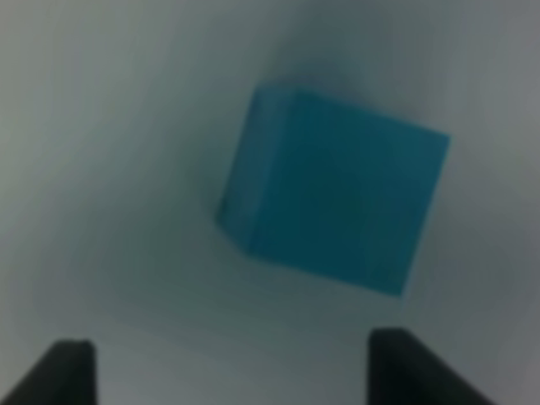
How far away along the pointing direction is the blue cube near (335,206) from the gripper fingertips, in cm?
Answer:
6cm
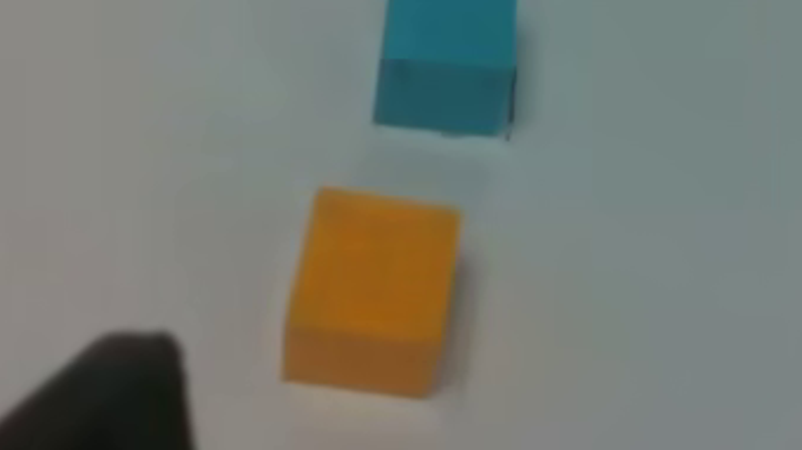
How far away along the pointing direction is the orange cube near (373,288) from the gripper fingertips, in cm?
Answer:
22cm
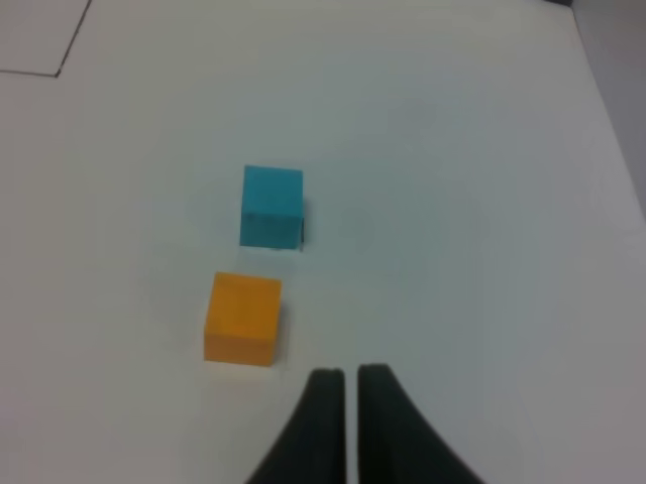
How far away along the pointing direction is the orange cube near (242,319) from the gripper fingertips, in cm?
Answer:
21cm
